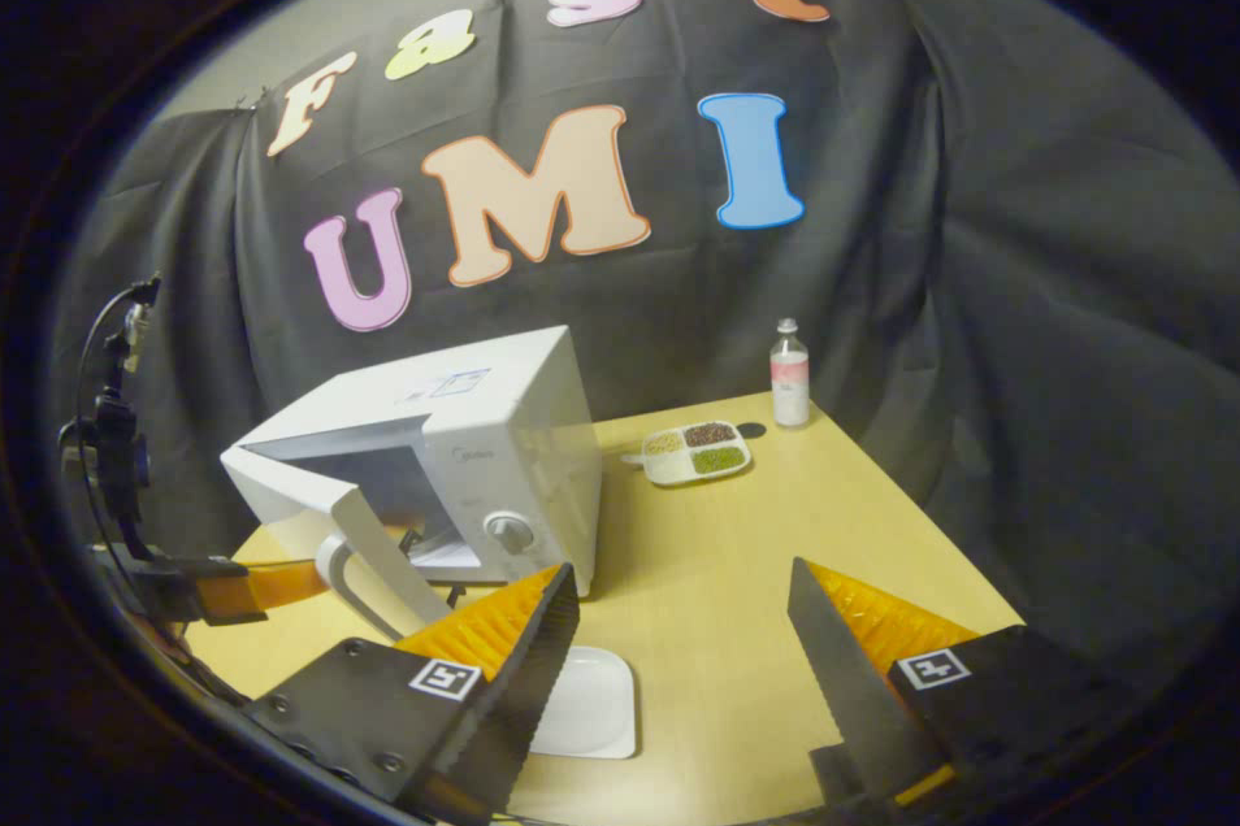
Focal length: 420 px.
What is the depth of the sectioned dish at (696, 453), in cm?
63.6
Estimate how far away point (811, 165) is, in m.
0.593
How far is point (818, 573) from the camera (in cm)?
12.4
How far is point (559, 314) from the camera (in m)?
0.682
